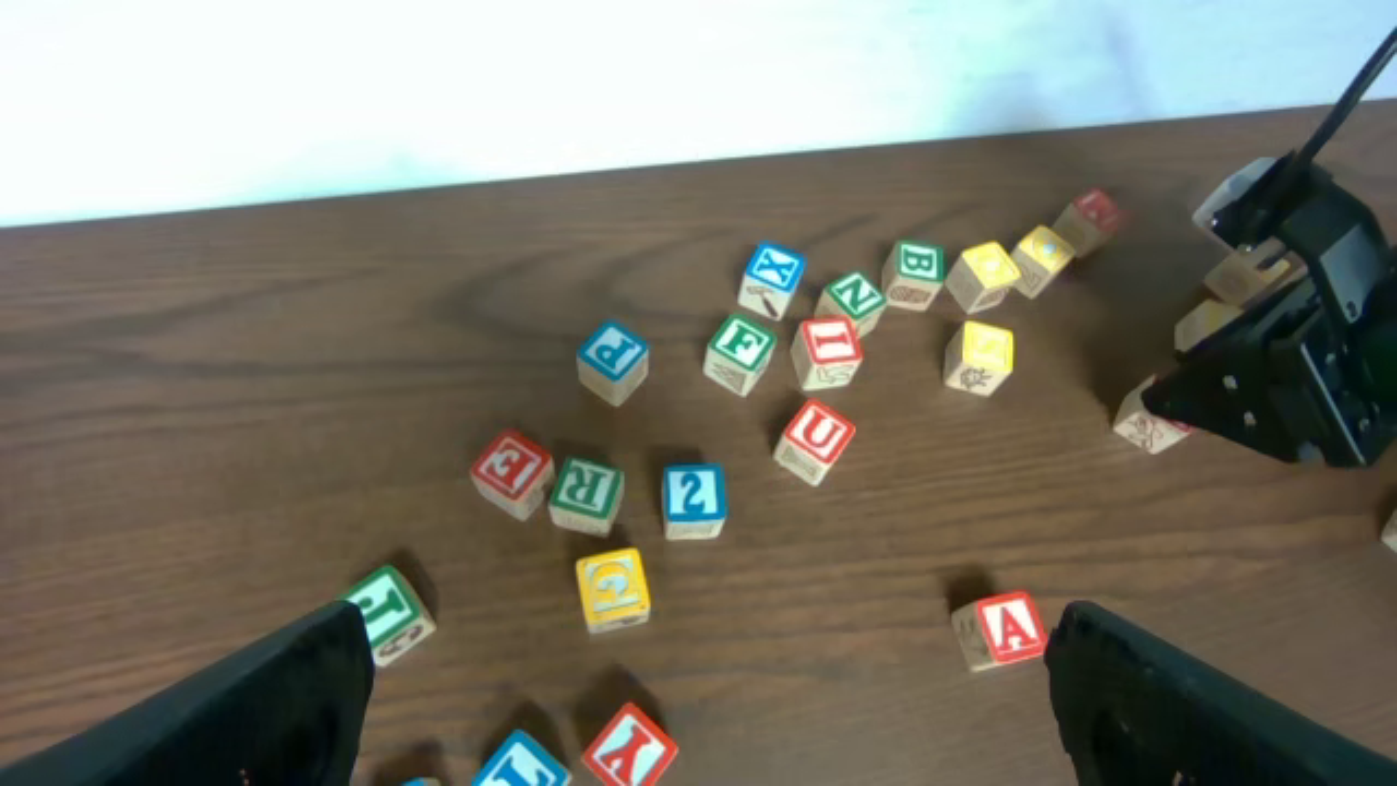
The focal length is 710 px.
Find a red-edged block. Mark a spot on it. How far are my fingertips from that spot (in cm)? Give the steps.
Where the fingertips would meet: at (696, 644), depth ≈ 9.5 cm
Red-edged block: at (511, 470), depth ≈ 35.1 cm
Forward = object depth - fingertip depth = 35.1 - 9.5 = 25.6 cm
Right of the fingertips ≈ -9.4 cm
Down from the fingertips ≈ 0.4 cm
Distance = √(forward² + right² + down²) = √(25.6² + (-9.4)² + 0.4²) = 27.3 cm
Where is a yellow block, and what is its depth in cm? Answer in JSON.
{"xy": [987, 350], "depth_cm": 41.3}
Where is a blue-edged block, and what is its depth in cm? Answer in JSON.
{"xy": [527, 754], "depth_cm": 29.2}
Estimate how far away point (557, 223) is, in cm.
46.5
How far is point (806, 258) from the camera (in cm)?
47.3
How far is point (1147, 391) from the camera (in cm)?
39.1
